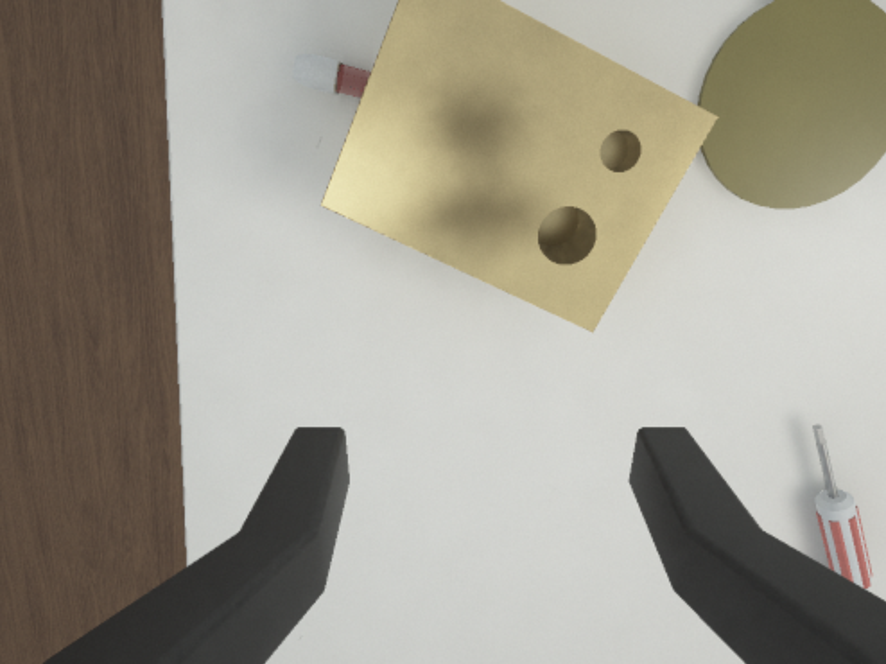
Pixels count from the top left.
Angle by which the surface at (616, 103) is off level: 0 deg
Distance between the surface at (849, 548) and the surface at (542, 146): 28 centimeters
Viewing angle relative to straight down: 19 deg
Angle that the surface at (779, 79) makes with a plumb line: 90 deg
